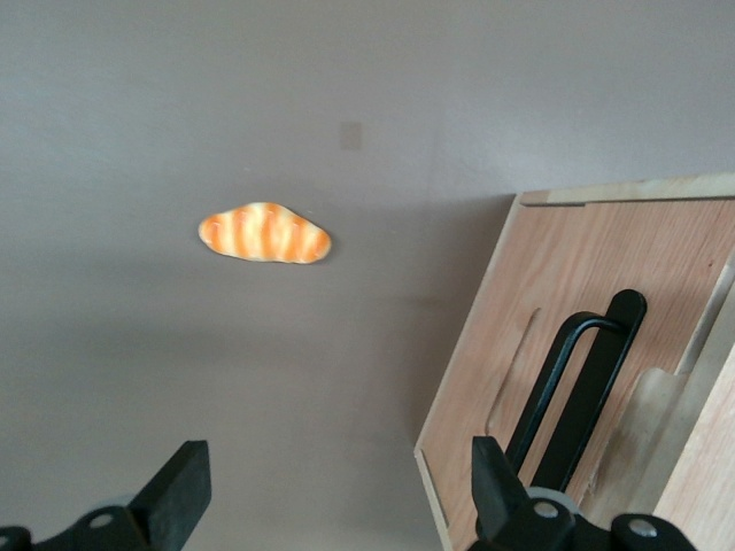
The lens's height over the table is 508 millimetres.
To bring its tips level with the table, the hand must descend 355 millimetres.
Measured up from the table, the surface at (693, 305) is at 301 millimetres.
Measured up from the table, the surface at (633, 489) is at 311 millimetres.
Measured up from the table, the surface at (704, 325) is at 310 millimetres.
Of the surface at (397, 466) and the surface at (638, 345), the surface at (638, 345) is higher.
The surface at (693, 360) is 310 millimetres above the table.
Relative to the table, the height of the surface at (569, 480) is 272 millimetres.
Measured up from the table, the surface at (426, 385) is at 0 millimetres.
